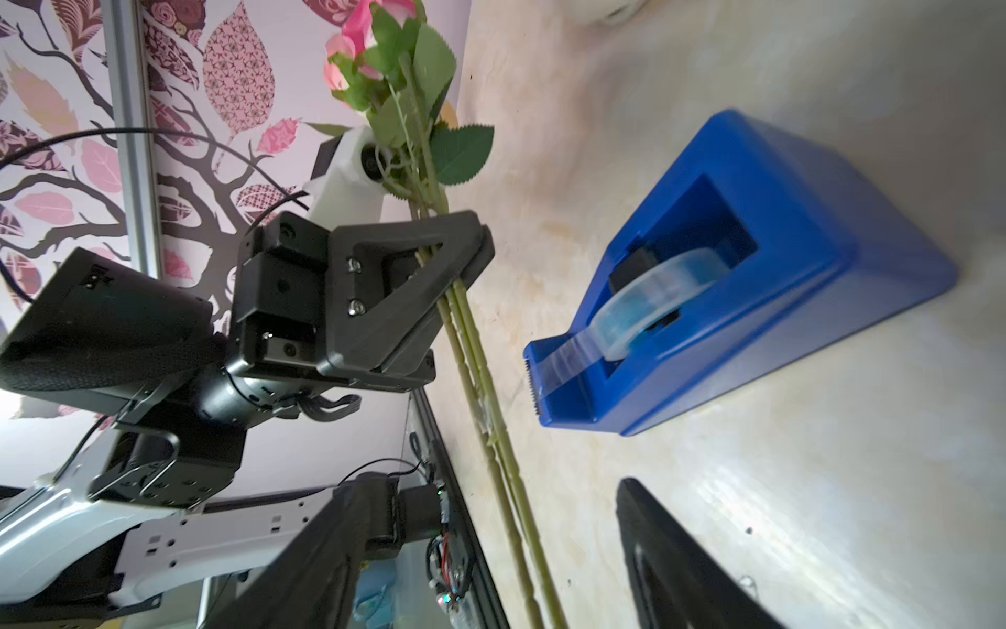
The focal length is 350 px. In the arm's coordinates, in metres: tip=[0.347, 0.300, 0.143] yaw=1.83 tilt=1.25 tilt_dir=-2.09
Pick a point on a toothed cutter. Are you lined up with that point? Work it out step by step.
Toothed cutter: at (535, 387)
Spot straight below the gripper: (777, 471)
Gap right in the picture ≈ -0.075 m
Gap up in the picture ≈ 0.033 m
Picture right, in the arm's axes = (cos(yaw), sin(yaw)) = (cos(1.83), sin(1.83)) = (-0.256, 0.967)
Picture up, in the arm's axes = (-sin(yaw), cos(yaw)) = (-0.967, -0.256)
Move = gap right × picture right + gap up × picture up = -0.075 × (-0.256, 0.967) + 0.033 × (-0.967, -0.256) = (-0.013, -0.081) m
New position = tip + move = (0.347, 0.300) + (-0.013, -0.081) = (0.334, 0.219) m
Length of the move = √((-0.013)² + (-0.081)²) = 0.082 m
Lined up (within 0.02 m)? 0.082 ≥ 0.02, so no
